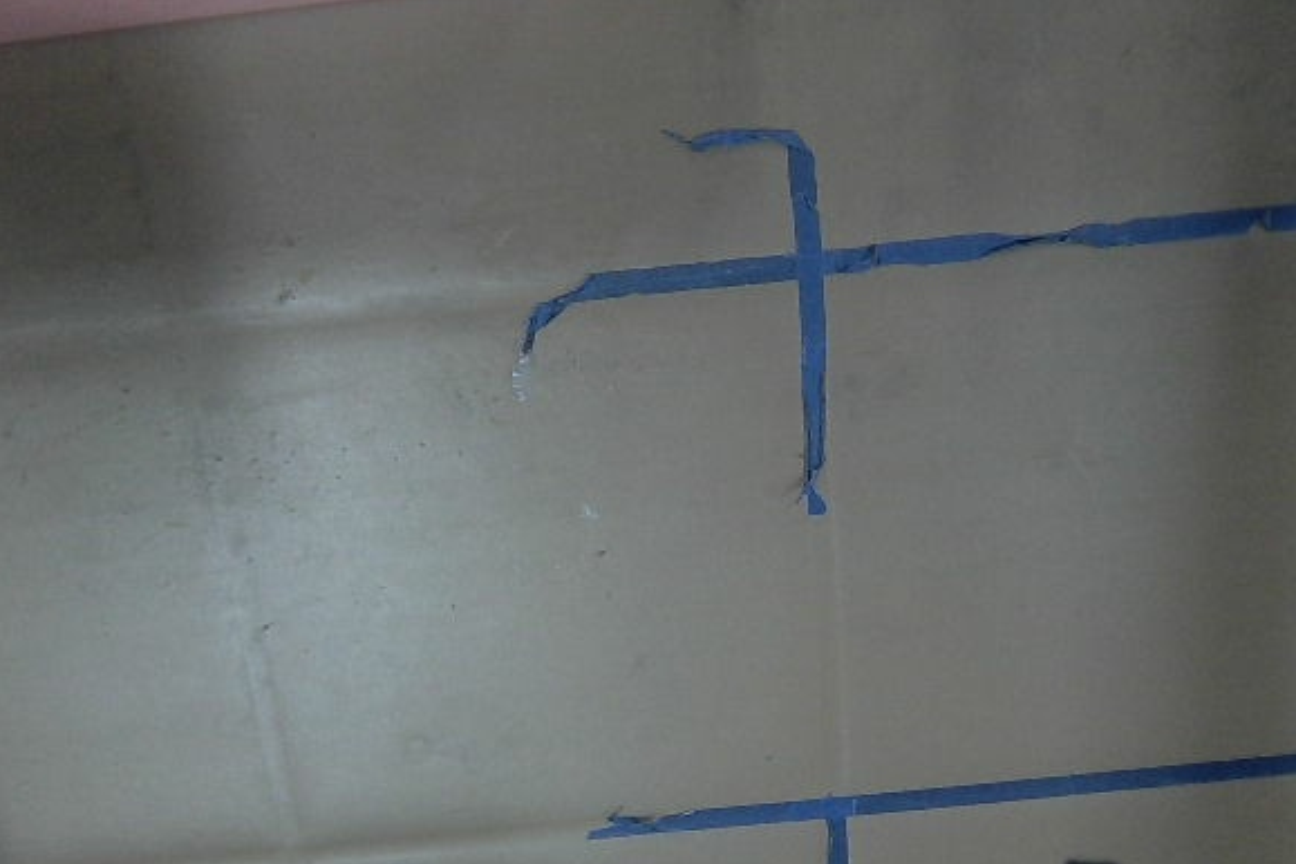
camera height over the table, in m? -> 0.417 m.
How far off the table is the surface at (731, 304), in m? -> 0.000 m.
